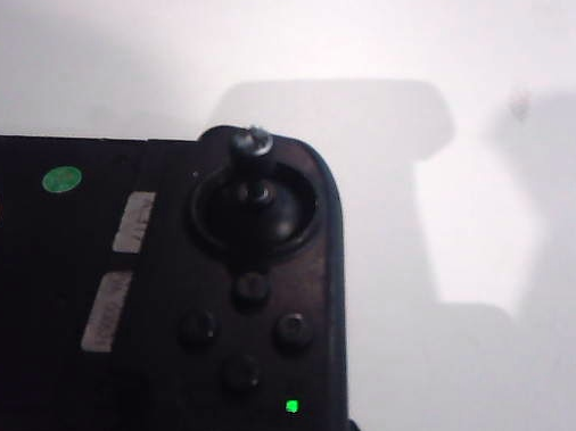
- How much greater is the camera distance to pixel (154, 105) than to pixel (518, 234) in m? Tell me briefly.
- Depth difference is 0.030 m.
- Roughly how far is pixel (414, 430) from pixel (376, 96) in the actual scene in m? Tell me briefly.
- 0.120 m or so.
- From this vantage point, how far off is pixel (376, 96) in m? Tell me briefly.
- Estimated at 0.198 m.
